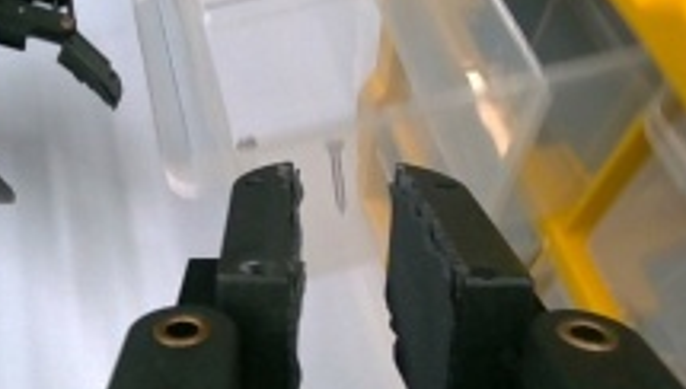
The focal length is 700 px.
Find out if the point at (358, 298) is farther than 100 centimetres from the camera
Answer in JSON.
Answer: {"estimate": false}
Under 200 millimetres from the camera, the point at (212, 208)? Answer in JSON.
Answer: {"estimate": false}
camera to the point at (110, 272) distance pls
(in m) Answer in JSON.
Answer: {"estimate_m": 0.427}
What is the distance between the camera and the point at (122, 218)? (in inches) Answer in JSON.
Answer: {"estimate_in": 17.5}
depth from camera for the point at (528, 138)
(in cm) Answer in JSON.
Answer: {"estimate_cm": 16.6}
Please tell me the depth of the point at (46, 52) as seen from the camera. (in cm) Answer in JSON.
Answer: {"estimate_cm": 50.3}
